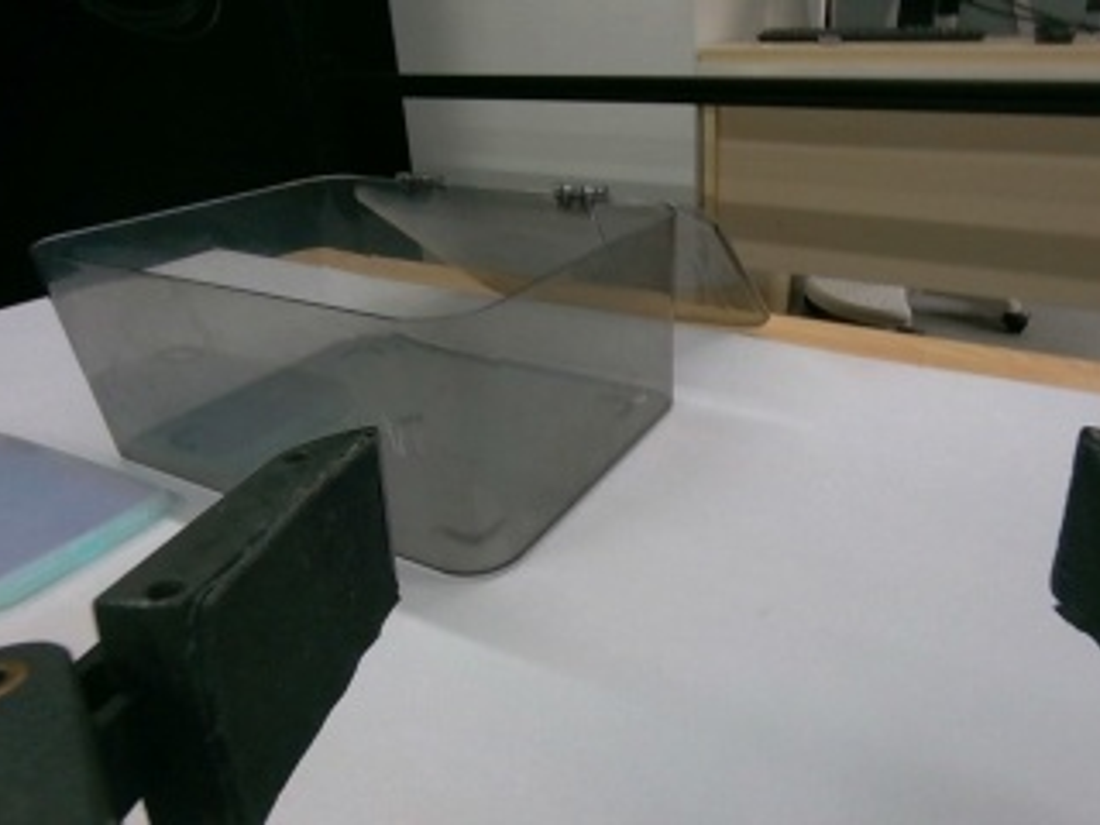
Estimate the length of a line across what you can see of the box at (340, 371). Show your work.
Physical span ≈ 25.3 cm
Edge pixels: (82, 358), (672, 389)
Apparent span = √((672 - 82)² + (389 - 358)²) = 591 px
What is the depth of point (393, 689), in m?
0.220
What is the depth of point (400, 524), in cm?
26.4
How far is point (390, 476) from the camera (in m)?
0.255
